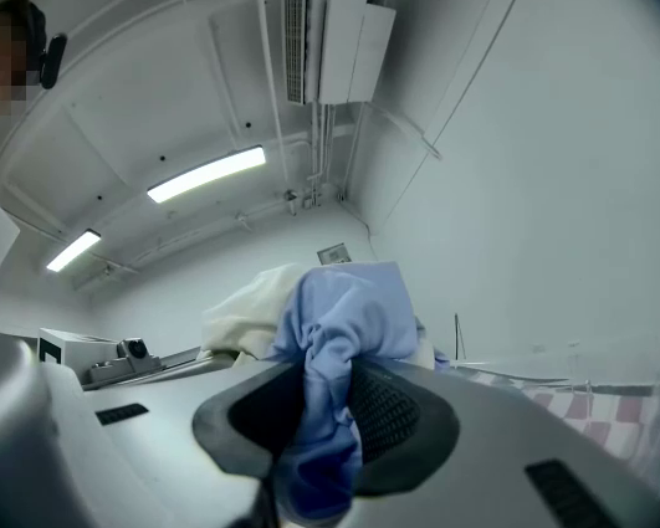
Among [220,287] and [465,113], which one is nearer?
[465,113]

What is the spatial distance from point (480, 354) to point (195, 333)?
3583 millimetres

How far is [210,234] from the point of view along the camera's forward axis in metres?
2.649

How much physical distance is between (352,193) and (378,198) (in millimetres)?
737

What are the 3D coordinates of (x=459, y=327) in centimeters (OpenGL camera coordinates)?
(134.5, -66.1, -168.0)

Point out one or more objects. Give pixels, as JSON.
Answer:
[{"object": "light blue garment", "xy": [344, 321]}]

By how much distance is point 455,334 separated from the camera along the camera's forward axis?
5.716 ft

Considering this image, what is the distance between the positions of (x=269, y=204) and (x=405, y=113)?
2.031m

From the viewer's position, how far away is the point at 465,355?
5.437 feet

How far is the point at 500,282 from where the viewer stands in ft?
3.668

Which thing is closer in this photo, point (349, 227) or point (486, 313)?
point (486, 313)

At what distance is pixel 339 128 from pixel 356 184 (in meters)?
0.924

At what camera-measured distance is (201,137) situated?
1552 millimetres

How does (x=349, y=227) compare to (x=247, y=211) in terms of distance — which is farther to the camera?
(x=349, y=227)

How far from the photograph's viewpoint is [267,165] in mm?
2227

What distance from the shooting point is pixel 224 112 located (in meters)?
1.445

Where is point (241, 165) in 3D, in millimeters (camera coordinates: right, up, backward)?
(-833, 928, -1560)

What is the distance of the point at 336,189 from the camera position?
2.924 m
